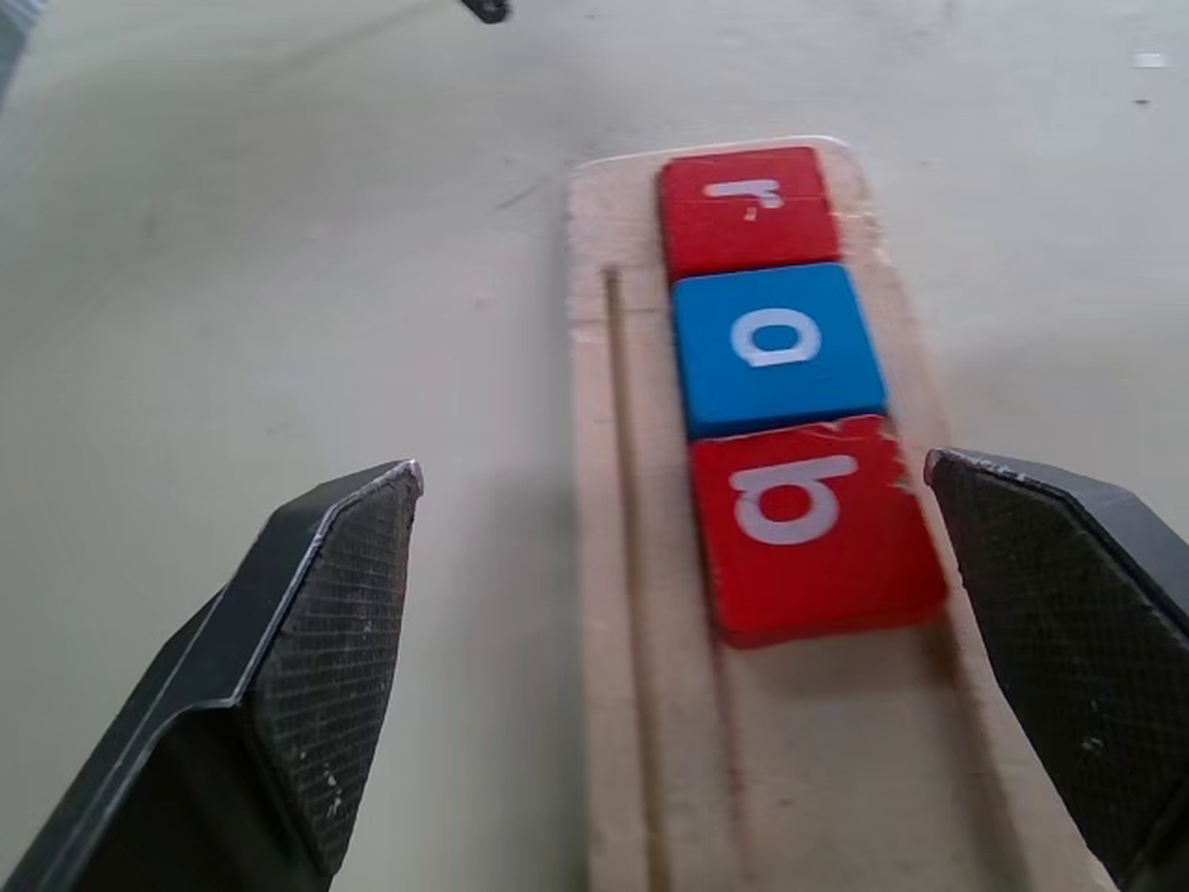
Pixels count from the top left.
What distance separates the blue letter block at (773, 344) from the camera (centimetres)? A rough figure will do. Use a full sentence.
The blue letter block at (773, 344) lies at roughly 12 cm from the camera.
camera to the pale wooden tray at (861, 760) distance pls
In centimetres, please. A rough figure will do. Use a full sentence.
In this image, the depth of the pale wooden tray at (861, 760) is roughly 10 cm.
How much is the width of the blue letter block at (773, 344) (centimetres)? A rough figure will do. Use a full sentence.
The physical width of the blue letter block at (773, 344) comes out to 3 cm.
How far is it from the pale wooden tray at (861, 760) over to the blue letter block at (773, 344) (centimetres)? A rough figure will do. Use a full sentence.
The actual distance between the pale wooden tray at (861, 760) and the blue letter block at (773, 344) is close to 6 cm.
